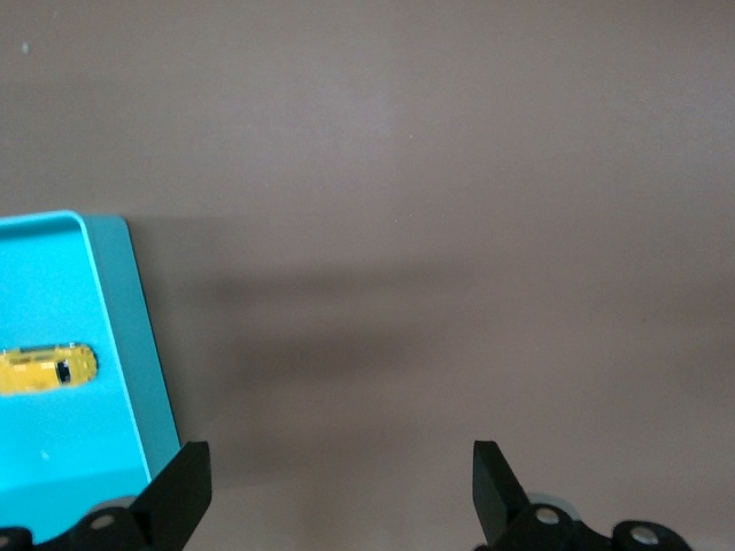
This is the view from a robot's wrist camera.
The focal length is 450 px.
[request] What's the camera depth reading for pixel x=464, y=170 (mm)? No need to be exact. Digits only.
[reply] 496
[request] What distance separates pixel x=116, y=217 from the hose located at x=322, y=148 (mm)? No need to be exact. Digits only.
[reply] Hose not found.
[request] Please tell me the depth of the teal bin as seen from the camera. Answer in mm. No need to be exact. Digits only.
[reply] 437
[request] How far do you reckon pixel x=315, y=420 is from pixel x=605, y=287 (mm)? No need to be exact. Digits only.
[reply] 392
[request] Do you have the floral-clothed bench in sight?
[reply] No.
